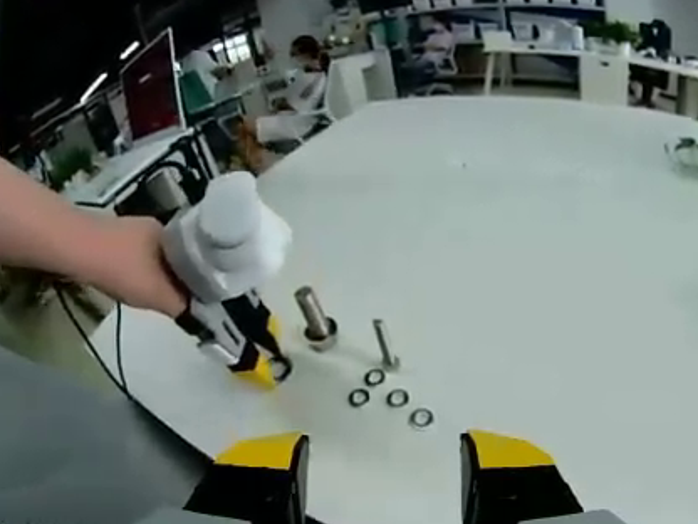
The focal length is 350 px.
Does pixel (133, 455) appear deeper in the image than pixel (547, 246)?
No

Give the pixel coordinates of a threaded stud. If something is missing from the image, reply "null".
(385, 345)

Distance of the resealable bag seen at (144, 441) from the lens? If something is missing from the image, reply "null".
null

